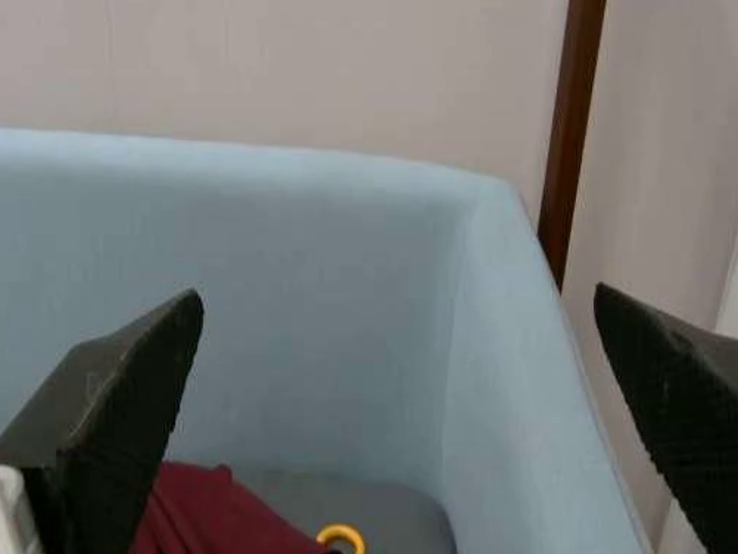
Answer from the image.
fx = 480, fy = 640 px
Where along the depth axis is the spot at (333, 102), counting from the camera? 50.2 cm
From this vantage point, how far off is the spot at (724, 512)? 8.3 cm
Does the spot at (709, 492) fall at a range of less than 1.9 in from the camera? No
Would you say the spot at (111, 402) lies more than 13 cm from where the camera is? No
